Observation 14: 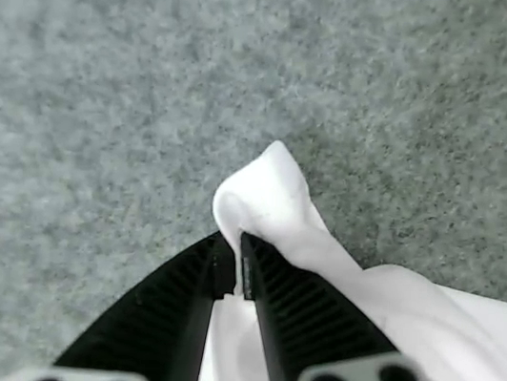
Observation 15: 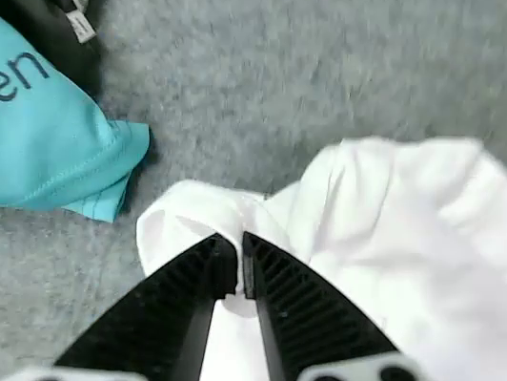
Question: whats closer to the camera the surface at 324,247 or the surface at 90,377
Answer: surface at 90,377

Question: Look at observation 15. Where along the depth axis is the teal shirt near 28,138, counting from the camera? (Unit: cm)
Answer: 19.6

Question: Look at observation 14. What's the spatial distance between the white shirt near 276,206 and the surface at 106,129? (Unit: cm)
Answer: 5.1

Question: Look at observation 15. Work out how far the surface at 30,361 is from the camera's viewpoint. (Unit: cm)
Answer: 23.8

